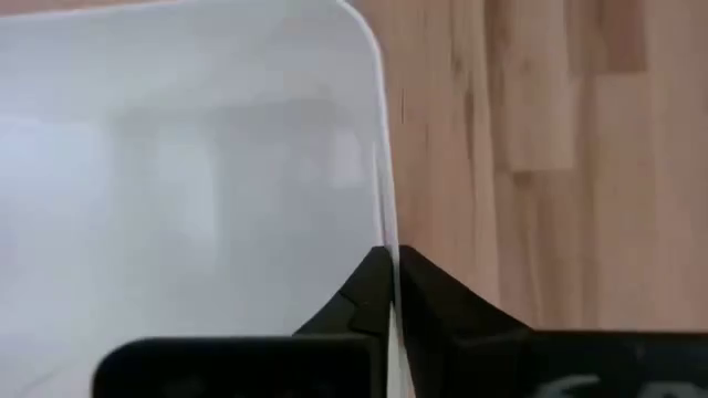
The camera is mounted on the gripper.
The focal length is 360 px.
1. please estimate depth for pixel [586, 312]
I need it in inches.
Estimated at 7.5 in.
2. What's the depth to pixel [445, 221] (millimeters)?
I'd say 190 mm.
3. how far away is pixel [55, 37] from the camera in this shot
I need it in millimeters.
Roughly 186 mm.
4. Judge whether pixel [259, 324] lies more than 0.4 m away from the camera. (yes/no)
no
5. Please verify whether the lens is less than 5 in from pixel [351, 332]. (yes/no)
yes
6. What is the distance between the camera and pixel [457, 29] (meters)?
About 0.192 m from the camera.
